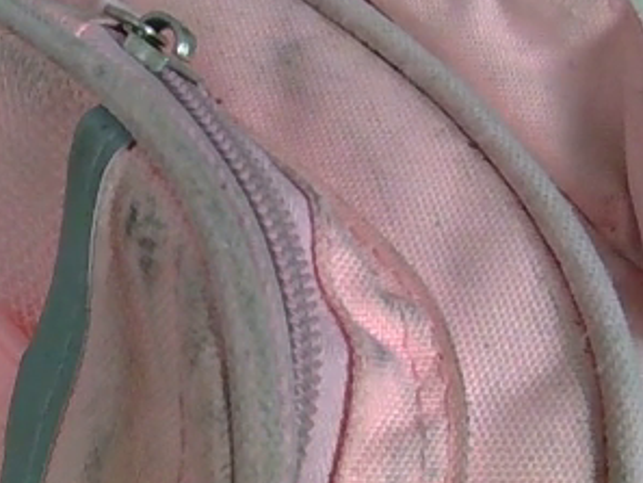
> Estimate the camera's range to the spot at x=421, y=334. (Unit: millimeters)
approx. 120 millimeters
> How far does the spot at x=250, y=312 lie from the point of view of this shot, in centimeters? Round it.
approx. 9 centimeters
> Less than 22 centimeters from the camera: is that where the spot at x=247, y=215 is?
yes
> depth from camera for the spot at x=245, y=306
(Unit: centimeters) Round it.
approx. 9 centimeters
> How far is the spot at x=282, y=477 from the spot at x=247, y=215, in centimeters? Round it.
approx. 3 centimeters
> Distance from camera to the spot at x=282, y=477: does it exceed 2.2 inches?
yes
